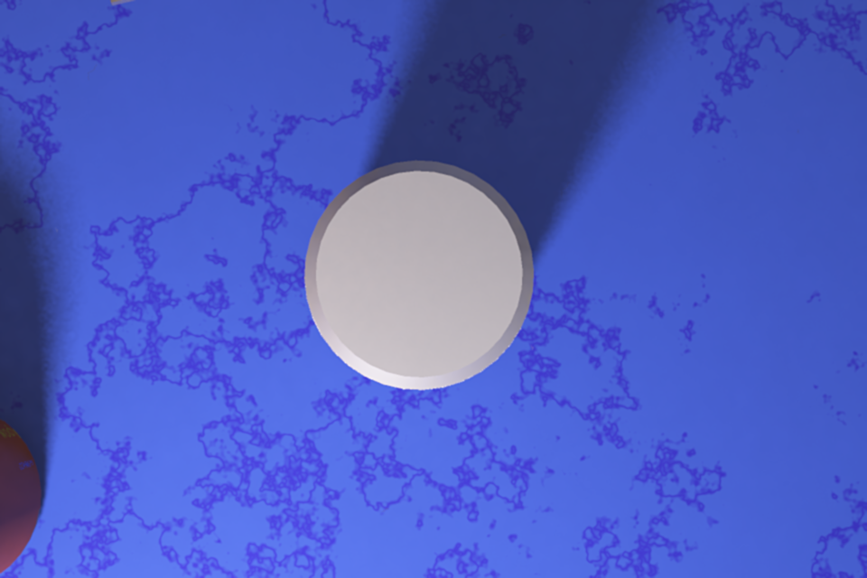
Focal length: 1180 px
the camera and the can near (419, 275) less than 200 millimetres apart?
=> no
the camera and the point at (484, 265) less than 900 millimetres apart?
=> yes
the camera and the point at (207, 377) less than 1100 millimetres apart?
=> yes
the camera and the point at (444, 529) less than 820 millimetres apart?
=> yes
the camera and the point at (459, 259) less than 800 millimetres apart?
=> yes
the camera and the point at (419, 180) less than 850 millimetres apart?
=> yes
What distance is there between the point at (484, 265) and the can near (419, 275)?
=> Approximately 21 millimetres.
